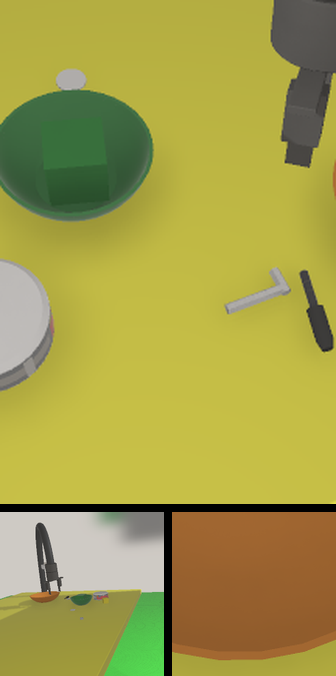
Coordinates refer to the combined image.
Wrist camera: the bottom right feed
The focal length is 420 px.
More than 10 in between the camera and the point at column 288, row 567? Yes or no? No.
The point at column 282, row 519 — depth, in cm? Somewhere near 19.5 cm.
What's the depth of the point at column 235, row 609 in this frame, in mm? About 174 mm from the camera.
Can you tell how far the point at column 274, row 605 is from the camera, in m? I'd estimate 0.176 m.
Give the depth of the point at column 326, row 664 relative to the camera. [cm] Roughly 20.0 cm.
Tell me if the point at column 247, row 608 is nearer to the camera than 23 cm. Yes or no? Yes.
